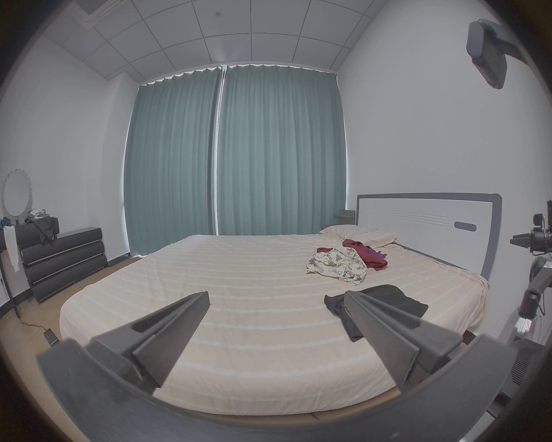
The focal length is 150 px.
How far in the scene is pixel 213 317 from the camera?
420 millimetres

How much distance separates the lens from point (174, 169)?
1.703m

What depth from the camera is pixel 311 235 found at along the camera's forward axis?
5.228 ft

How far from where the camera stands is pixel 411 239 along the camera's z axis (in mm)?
904

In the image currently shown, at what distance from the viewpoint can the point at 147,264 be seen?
0.749 meters

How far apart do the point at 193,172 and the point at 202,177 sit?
150 mm

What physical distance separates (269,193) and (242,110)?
47.88 inches

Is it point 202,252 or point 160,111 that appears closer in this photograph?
point 202,252

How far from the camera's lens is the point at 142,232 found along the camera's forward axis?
5.739 feet

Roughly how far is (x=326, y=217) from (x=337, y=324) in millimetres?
1802

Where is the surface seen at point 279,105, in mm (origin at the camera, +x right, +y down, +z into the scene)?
(60, -1596, 1739)

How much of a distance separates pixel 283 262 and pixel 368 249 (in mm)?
554

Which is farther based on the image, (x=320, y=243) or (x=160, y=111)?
(x=160, y=111)

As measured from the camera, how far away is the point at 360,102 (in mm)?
1379

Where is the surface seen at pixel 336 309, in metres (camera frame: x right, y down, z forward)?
(0.204, 0.292, 0.428)

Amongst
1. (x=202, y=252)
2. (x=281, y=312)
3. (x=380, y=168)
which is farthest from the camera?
(x=380, y=168)

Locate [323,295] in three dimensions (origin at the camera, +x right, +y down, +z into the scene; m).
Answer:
(0.194, 0.301, 0.550)

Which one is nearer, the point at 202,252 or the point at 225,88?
the point at 202,252

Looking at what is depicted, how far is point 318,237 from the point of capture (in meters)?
1.470

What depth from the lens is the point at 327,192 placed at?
1996 millimetres

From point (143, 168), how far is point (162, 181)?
0.412 metres

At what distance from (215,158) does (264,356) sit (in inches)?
78.47

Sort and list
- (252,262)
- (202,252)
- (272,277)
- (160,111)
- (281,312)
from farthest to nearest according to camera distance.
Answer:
1. (160,111)
2. (202,252)
3. (252,262)
4. (272,277)
5. (281,312)
